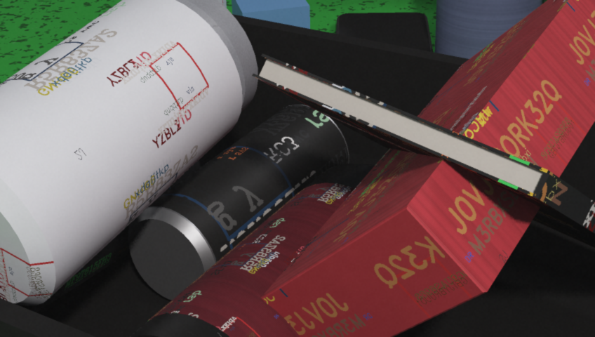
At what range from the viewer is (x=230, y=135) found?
0.65 meters

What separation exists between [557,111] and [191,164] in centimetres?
16.3

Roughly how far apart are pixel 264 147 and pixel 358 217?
161 mm

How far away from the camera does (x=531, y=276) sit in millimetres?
499

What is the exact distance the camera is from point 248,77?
46.6 centimetres

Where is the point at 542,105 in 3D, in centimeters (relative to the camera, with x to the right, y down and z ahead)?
(9.1, -2.3, 37.1)

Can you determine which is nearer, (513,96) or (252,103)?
(513,96)

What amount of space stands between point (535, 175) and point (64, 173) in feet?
0.57

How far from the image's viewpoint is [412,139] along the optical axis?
1.109 feet

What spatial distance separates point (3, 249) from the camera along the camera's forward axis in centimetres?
37.9

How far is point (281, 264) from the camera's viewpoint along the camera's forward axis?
398 millimetres

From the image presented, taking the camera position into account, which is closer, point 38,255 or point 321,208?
point 38,255

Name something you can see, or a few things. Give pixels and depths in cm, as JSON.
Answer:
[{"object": "jar", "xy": [111, 130], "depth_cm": 39.6}, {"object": "book", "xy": [439, 144], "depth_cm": 33.2}]

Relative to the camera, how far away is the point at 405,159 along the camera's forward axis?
0.39 metres

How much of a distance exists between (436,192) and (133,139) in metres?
0.14

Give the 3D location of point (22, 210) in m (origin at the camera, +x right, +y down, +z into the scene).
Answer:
(-0.100, 0.015, 0.364)

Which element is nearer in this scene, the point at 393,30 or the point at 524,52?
the point at 524,52

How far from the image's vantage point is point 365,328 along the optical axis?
357mm
